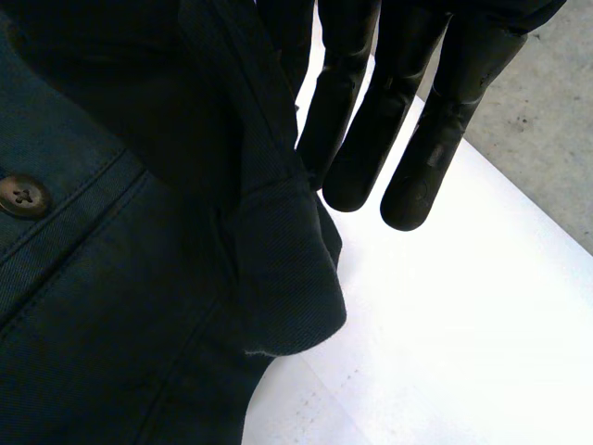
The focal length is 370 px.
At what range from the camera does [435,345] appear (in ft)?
0.83

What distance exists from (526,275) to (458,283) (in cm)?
14.7

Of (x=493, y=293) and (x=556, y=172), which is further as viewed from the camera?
(x=556, y=172)

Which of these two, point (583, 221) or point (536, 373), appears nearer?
point (536, 373)

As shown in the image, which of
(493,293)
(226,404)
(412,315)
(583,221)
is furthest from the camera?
(583,221)

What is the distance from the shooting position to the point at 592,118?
20.06 inches

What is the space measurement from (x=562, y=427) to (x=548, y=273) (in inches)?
8.86

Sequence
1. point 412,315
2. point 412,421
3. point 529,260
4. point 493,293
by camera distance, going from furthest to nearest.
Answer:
point 529,260 > point 493,293 > point 412,315 > point 412,421

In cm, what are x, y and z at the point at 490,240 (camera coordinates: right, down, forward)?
(22.8, 2.4, 42.0)

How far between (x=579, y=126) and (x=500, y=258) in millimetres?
283

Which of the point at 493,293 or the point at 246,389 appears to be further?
the point at 493,293

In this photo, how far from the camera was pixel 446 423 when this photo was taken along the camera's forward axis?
21.8cm

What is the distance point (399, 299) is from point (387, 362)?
5.5cm

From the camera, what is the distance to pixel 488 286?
1.115 ft

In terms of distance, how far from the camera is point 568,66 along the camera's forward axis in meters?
0.51

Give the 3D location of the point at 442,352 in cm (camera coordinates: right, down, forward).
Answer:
(10.3, 9.2, 25.2)

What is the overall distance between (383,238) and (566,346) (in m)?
0.21

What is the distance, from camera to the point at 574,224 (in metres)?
0.56

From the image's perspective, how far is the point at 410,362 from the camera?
23.3cm

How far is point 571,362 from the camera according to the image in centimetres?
32.4

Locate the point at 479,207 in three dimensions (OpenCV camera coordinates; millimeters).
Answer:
(243, -16, 474)

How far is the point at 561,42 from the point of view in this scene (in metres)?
0.50

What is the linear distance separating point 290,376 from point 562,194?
57.0cm
